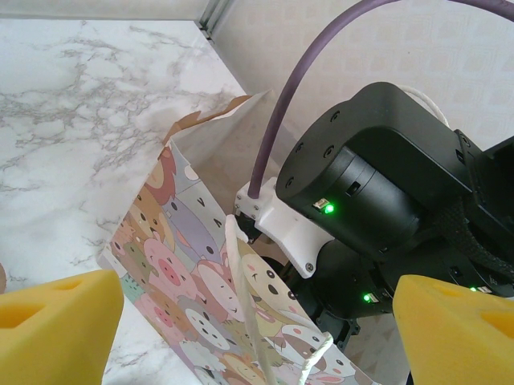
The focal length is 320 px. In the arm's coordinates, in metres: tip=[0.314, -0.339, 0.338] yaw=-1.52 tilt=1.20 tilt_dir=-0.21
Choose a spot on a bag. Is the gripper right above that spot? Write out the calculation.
Bag: at (185, 265)
Where the gripper would land: (83, 367)
Error right in the image ≈ 0.026 m
Error up in the image ≈ 0.059 m
Image right, in the arm's axes = (cos(yaw), sin(yaw)) = (cos(-1.52), sin(-1.52)) = (0.051, -0.999)
Image up, in the arm's axes = (-sin(yaw), cos(yaw)) = (0.999, 0.051)
Move = error right × image right + error up × image up = 0.026 × (0.051, -0.999) + 0.059 × (0.999, 0.051) = (0.060, -0.023) m
Goal = tip + move = (0.314, -0.339) + (0.060, -0.023) = (0.374, -0.362) m
Length of the move = √(0.060² + (-0.023)²) = 0.064 m
Lined up (within 0.02 m)? 0.064 ≥ 0.02, so no
